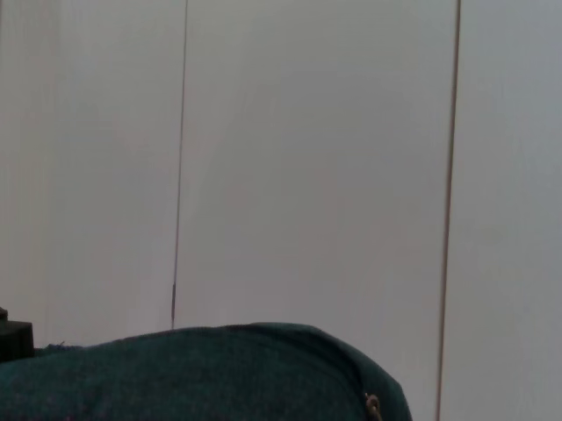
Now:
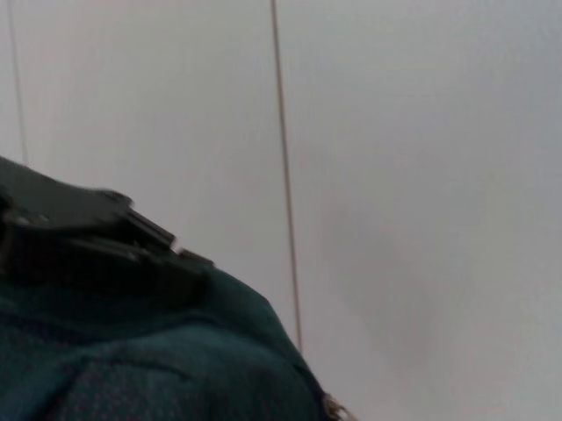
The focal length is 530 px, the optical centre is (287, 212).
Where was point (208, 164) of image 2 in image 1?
[357, 208]
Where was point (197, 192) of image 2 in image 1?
[341, 235]
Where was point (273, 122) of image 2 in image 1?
[436, 175]
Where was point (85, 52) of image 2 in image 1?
[251, 84]
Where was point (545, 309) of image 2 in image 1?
out of view
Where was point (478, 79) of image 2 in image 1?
out of view
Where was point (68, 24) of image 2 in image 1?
[238, 56]
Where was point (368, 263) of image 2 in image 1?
[528, 346]
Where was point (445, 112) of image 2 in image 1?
out of view
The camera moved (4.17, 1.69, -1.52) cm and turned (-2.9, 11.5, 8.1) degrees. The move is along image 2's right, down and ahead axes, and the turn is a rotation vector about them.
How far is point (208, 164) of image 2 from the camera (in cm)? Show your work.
Same point in image 1: (357, 208)
Lens distortion: small
With the camera's turn undone = (357, 208) rotated by (2.9, -11.5, -8.1) degrees = (247, 179)
Disparity in x = 247 - 208 = 39 px
Pixels from centre = 247 - 287 = -40 px
Depth = (focal length * move right - pixels from centre * move ahead) / disparity = (530 * 4.17 - (-40) * (-1.52)) / 39 = (2210.1 - 60.8) / 39 = 2149.3 / 39 = 55.1 cm
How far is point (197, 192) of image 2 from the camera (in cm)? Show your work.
Same point in image 1: (341, 235)
Lens distortion: small
With the camera's turn undone = (341, 235) rotated by (2.9, -11.5, -8.1) degrees = (235, 208)
Disparity in x = 235 - 197 = 38 px
Pixels from centre = 235 - 287 = -52 px
Depth = (focal length * move right - pixels from centre * move ahead) / disparity = (530 * 4.17 - (-52) * (-1.52)) / 38 = (2210.1 - 79.04) / 38 = 2131.06 / 38 = 56.1 cm
